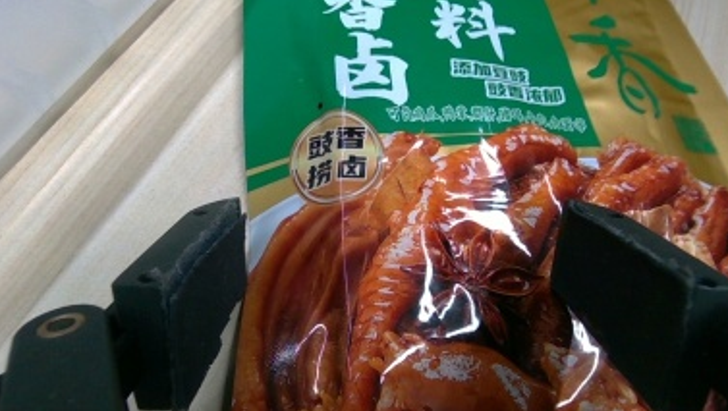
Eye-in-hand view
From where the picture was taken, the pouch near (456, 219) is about 10 centimetres away.
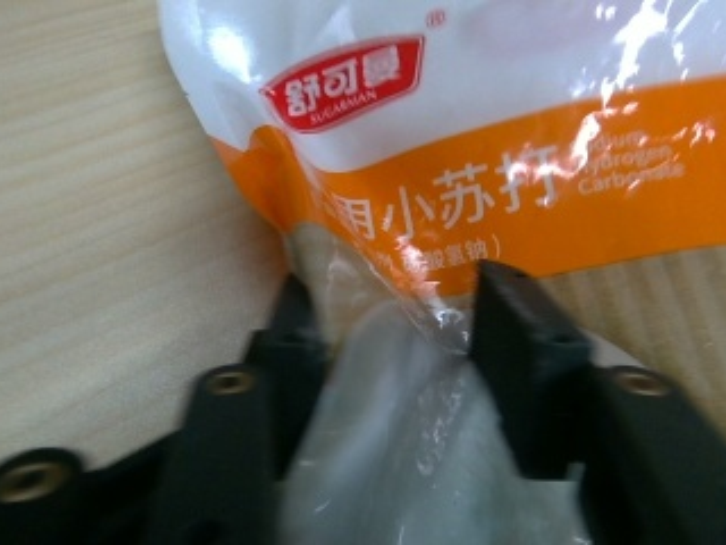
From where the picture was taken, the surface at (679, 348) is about 11 centimetres away.
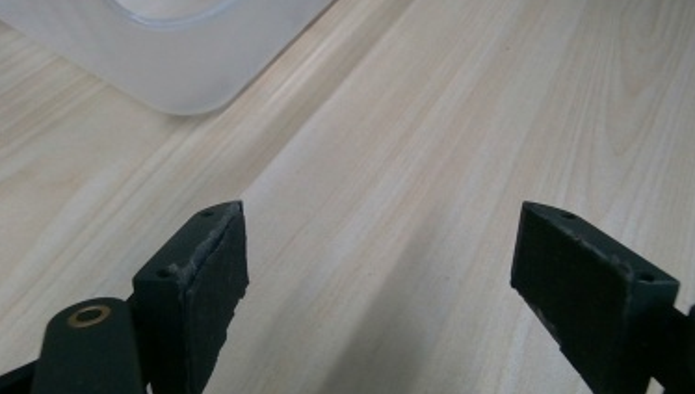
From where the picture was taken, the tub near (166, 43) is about 12 centimetres away.
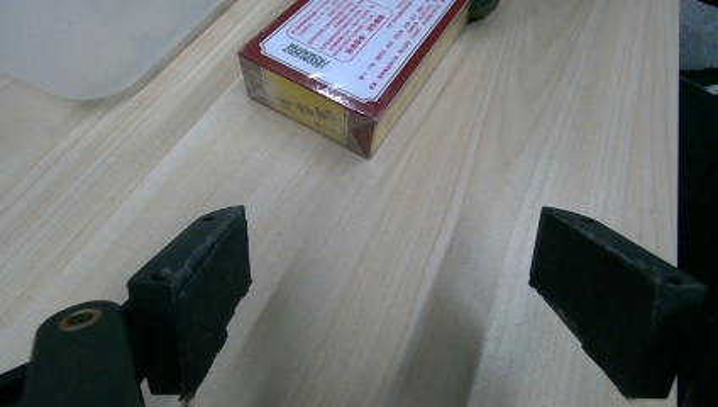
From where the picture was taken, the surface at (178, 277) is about 6 centimetres away.
